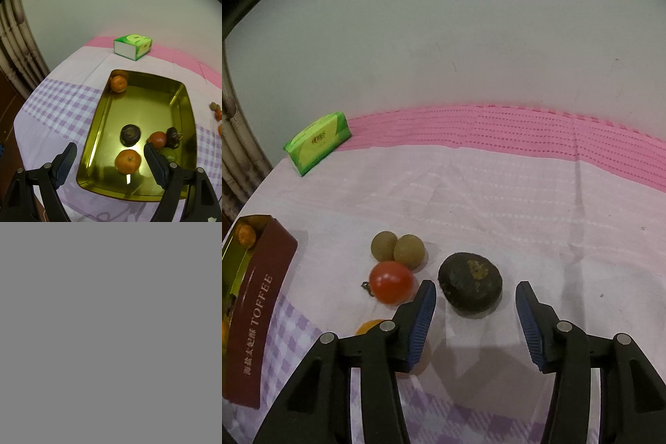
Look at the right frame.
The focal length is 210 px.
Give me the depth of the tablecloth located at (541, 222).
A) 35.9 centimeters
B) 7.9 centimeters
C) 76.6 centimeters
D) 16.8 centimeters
D)

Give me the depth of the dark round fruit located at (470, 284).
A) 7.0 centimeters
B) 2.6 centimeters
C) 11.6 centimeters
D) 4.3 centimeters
C)

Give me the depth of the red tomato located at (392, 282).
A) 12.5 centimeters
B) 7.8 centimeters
A)

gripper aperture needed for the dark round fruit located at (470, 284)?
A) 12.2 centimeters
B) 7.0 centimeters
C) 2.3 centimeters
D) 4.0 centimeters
D)

